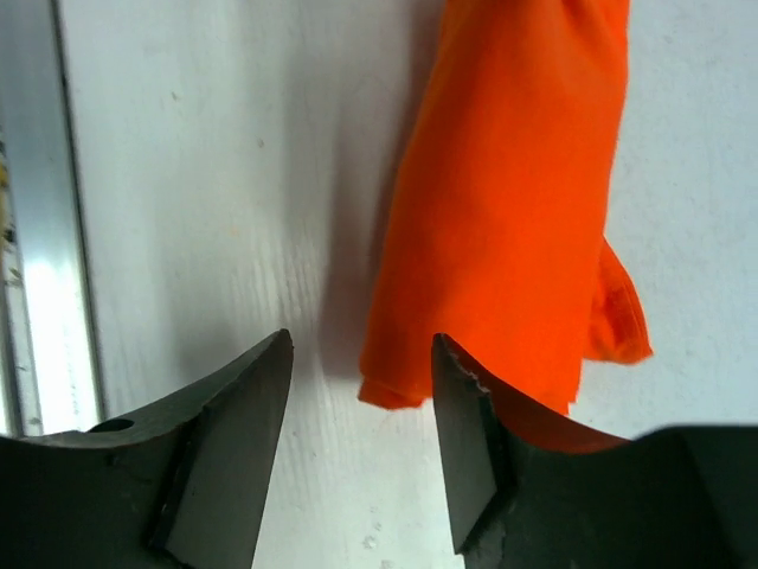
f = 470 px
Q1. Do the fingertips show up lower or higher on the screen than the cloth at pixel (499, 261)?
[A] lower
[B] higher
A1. [A] lower

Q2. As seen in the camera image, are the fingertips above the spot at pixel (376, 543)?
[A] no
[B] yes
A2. [B] yes

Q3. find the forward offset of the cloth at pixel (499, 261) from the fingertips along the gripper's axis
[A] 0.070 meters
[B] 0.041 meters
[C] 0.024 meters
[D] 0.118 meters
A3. [B] 0.041 meters

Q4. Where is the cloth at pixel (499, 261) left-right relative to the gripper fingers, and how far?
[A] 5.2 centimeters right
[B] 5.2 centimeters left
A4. [A] 5.2 centimeters right

